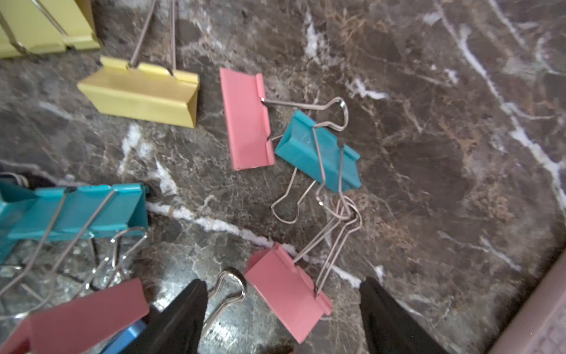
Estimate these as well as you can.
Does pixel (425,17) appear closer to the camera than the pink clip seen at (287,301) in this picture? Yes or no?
No

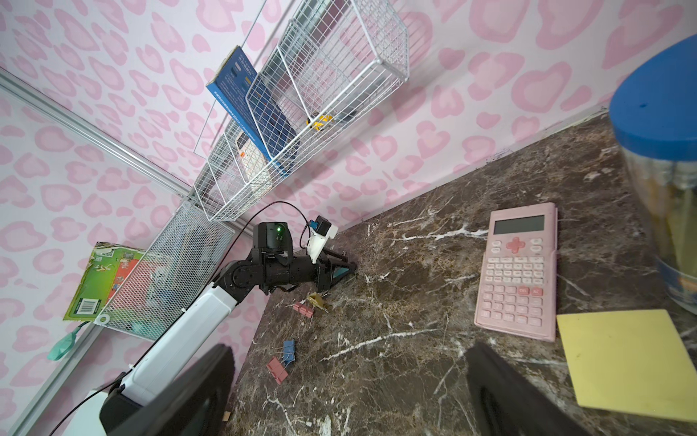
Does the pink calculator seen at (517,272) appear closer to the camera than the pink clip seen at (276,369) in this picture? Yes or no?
Yes

